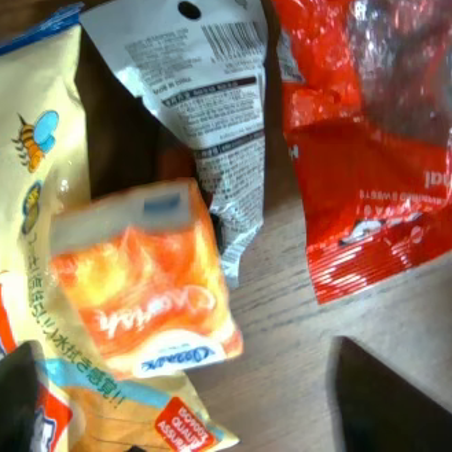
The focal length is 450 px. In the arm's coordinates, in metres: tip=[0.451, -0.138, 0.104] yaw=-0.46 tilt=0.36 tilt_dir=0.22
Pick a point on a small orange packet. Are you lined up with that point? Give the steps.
Small orange packet: pixel (135, 252)
Going straight down, the gripper lands at: (140, 272)
Error right in the picture ≈ -0.001 m
Error up in the picture ≈ 0.007 m
Picture right, in the arm's axes = (cos(yaw), sin(yaw)) = (cos(-0.46), sin(-0.46)) = (0.896, -0.444)
Picture up, in the arm's axes = (-sin(yaw), cos(yaw)) = (0.444, 0.896)
Move = error right · picture right + error up · picture up = -0.001 · (0.896, -0.444) + 0.007 · (0.444, 0.896) = (0.002, 0.007) m
New position = tip + move = (0.451, -0.138) + (0.002, 0.007) = (0.453, -0.131) m
Distance to move = √(0.002² + 0.007²) = 0.007 m
Lined up (within 0.02 m)? 0.007 < 0.02, so yes
